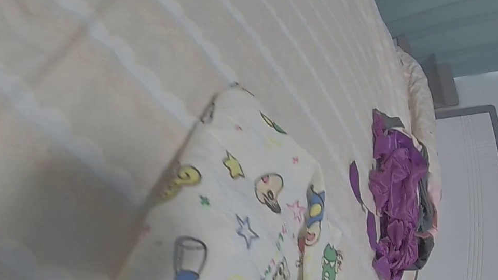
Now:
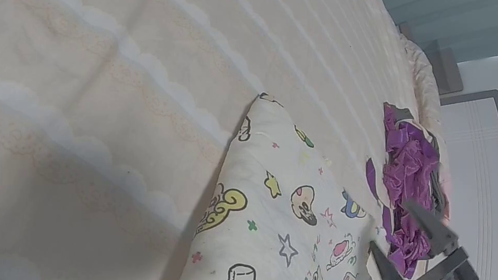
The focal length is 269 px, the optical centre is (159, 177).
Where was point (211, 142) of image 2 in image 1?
[176, 124]
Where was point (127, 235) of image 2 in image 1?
[81, 203]
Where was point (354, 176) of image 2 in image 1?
[336, 177]
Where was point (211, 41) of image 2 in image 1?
[183, 30]
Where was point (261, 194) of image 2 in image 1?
[219, 173]
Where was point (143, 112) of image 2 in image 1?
[106, 89]
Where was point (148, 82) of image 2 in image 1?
[114, 62]
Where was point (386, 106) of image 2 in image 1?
[375, 112]
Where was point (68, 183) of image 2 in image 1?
[26, 148]
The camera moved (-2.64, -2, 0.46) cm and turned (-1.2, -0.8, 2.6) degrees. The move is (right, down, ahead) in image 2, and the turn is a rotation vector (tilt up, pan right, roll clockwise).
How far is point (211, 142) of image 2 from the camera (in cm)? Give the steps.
In image 1: (176, 124)
Lens distortion: small
Without the rotation = (176, 124) rotated by (1.2, 0.8, -2.6) degrees = (177, 117)
Parallax in x = 177 − 211 = -34 px
Pixels from centre = 177 − 159 = 18 px
Depth = (focal length × move right − pixels from centre × move ahead) ÷ parallax = (269 × (-2.64) − 18 × 0.46) ÷ (-34) = (-710.16 − 8.28) ÷ (-34) = -718.44 ÷ (-34) = 21.1 cm
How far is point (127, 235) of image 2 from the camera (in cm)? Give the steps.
In image 1: (81, 203)
Lens distortion: small
Without the rotation = (81, 203) rotated by (1.2, 0.8, -2.6) degrees = (86, 201)
Parallax in x = 86 − 127 = -41 px
Pixels from centre = 86 − 159 = -73 px
Depth = (focal length × move right − pixels from centre × move ahead) ÷ parallax = (269 × (-2.64) − (-73) × 0.46) ÷ (-41) = (-710.16 − (-33.58)) ÷ (-41) = -676.58 ÷ (-41) = 16.5 cm
